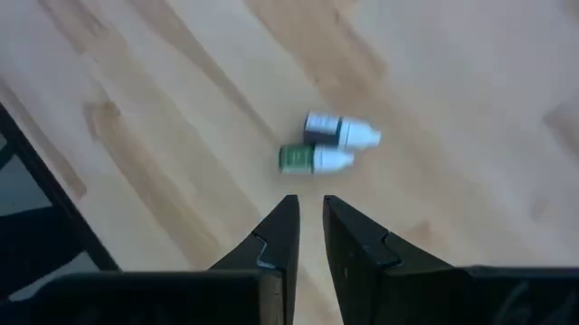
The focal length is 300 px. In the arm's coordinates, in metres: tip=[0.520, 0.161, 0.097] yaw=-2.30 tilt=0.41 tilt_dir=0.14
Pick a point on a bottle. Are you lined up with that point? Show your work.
Bottle: pixel (342, 132)
Spot straight below the gripper: (348, 175)
Gap right in the picture ≈ -0.003 m
Gap up in the picture ≈ 0.029 m
Picture right, in the arm's axes = (cos(yaw), sin(yaw)) = (cos(-2.30), sin(-2.30)) = (-0.666, -0.746)
Picture up, in the arm's axes = (-sin(yaw), cos(yaw)) = (0.746, -0.666)
Move = gap right * picture right + gap up * picture up = -0.003 * (-0.666, -0.746) + 0.029 * (0.746, -0.666) = (0.024, -0.017) m
New position = tip + move = (0.520, 0.161) + (0.024, -0.017) = (0.544, 0.144) m
Length of the move = sqrt(0.024^2 + (-0.017)^2) = 0.029 m
Lined up (within 0.02 m)? 0.029 >= 0.02, so no
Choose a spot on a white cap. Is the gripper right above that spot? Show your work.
White cap: pixel (332, 159)
Spot straight below the gripper: (348, 175)
Gap right in the picture ≈ -0.009 m
Gap up in the picture ≈ 0.012 m
Picture right, in the arm's axes = (cos(yaw), sin(yaw)) = (cos(-2.30), sin(-2.30)) = (-0.666, -0.746)
Picture up, in the arm's axes = (-sin(yaw), cos(yaw)) = (0.746, -0.666)
Move = gap right * picture right + gap up * picture up = -0.009 * (-0.666, -0.746) + 0.012 * (0.746, -0.666) = (0.015, -0.001) m
New position = tip + move = (0.520, 0.161) + (0.015, -0.001) = (0.535, 0.160) m
Length of the move = sqrt(0.015^2 + (-0.001)^2) = 0.015 m
Lined up (within 0.02 m)? 0.015 < 0.02, so yes
